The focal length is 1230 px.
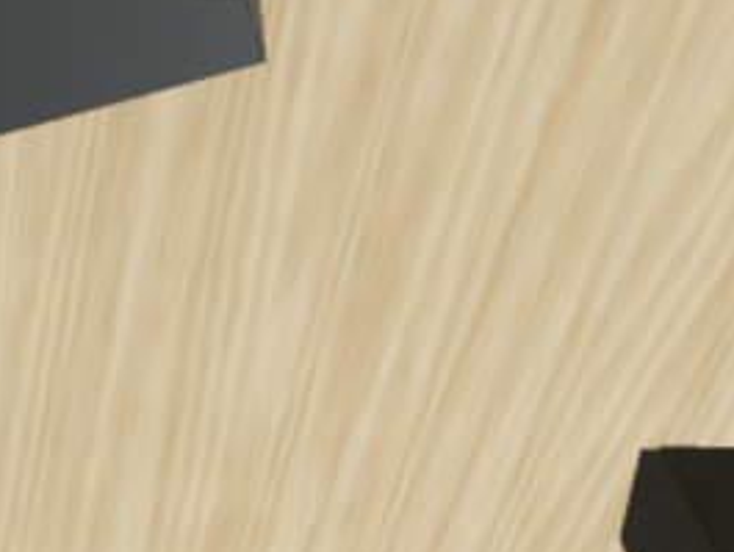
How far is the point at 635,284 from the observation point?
22.2 cm

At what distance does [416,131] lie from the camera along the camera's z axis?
0.662ft

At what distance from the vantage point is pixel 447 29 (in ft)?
0.63

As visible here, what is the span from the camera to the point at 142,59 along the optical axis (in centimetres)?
14.8

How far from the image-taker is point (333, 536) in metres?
0.25

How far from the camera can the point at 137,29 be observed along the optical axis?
146 millimetres

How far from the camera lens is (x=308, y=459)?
23.6 centimetres
